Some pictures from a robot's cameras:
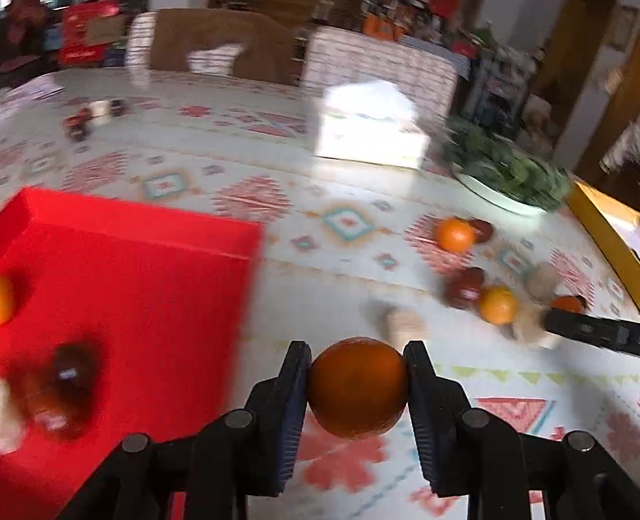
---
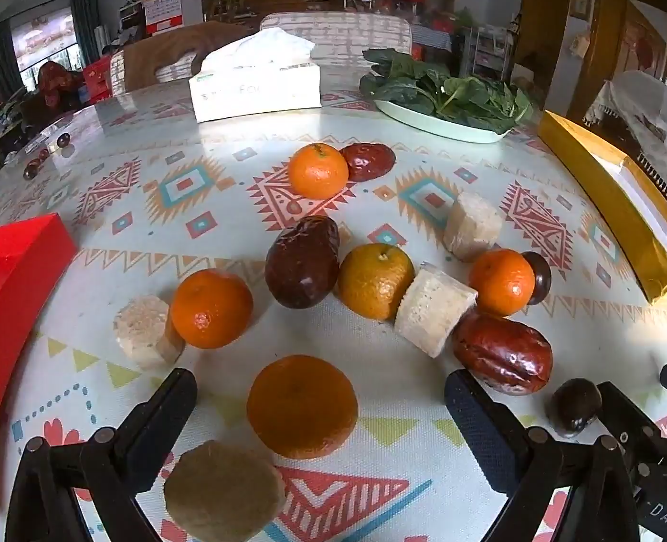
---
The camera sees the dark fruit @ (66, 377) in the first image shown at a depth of 143 mm.
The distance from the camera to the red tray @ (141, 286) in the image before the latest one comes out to 225 mm.
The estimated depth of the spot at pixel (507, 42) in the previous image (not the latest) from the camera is 3647 mm.
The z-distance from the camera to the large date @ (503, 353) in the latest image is 94 mm.
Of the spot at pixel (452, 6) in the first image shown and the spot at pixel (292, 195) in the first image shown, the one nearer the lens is the spot at pixel (292, 195) in the first image shown.
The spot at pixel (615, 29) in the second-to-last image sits 1693 mm from the camera.
